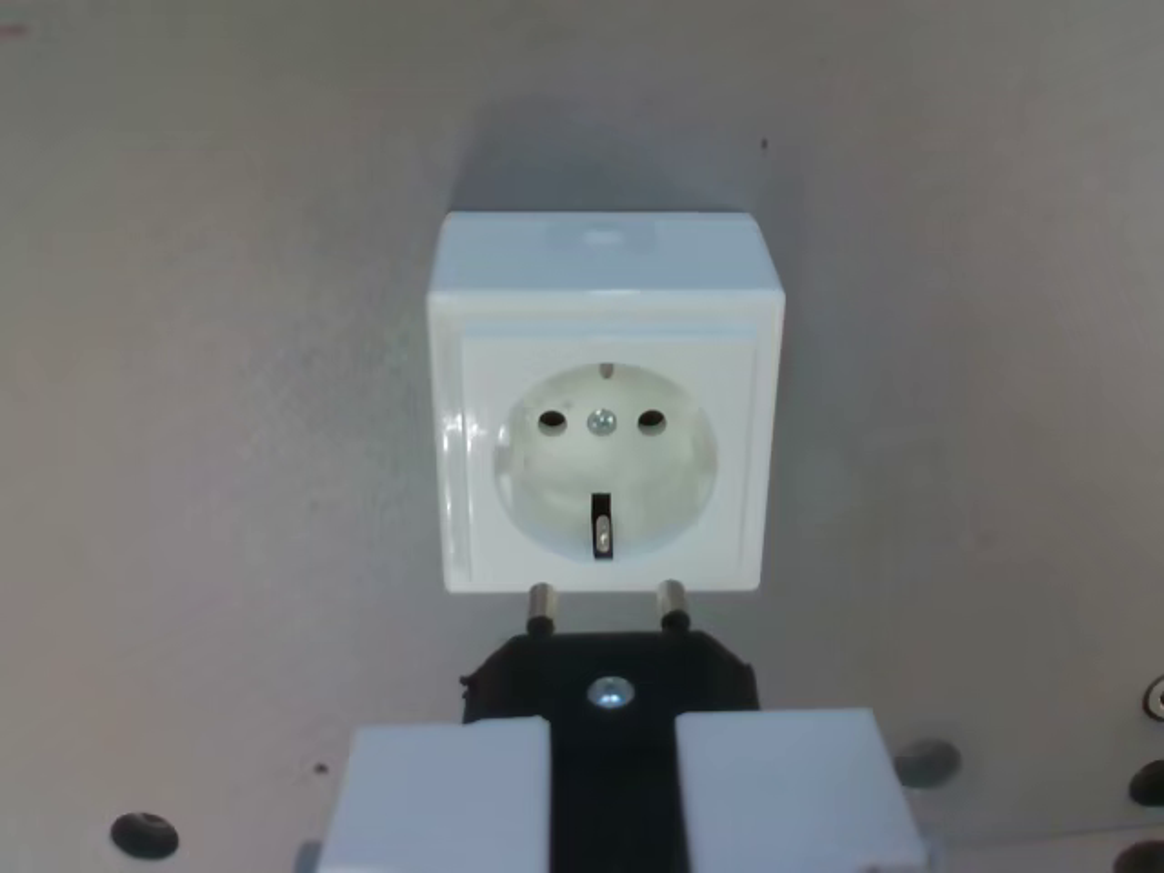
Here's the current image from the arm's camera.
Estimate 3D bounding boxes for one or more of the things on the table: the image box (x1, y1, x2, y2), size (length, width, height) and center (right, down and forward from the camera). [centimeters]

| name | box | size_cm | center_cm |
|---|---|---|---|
| white power socket | [427, 213, 784, 591] | [6.0, 5.9, 5.1] | [0.4, -0.9, 21.6] |

